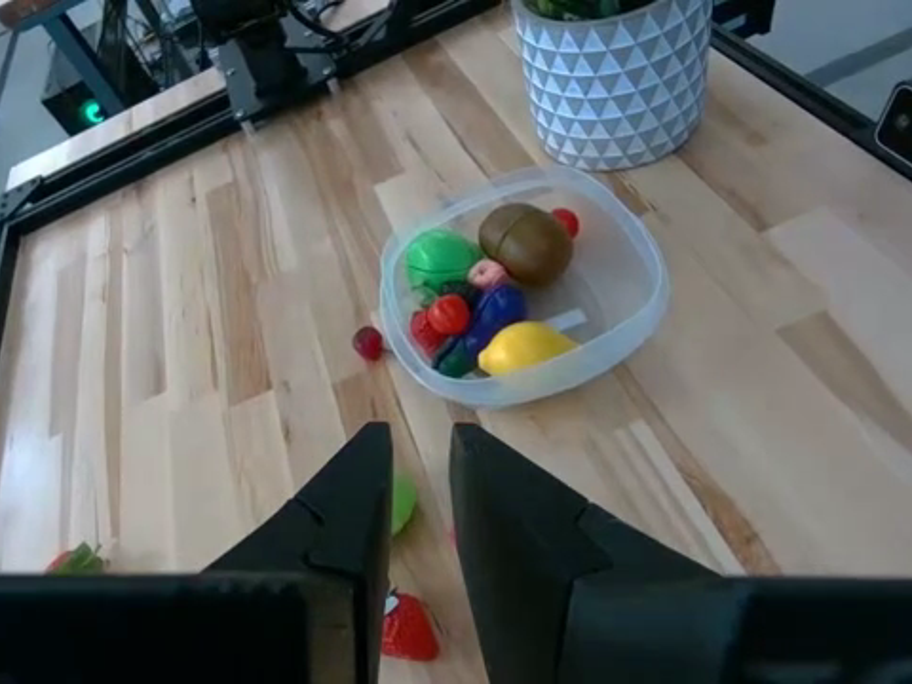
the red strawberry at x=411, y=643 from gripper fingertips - 239 millimetres
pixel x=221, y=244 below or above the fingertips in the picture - above
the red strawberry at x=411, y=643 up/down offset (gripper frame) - down: 190 millimetres
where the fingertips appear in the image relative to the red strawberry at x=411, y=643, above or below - above
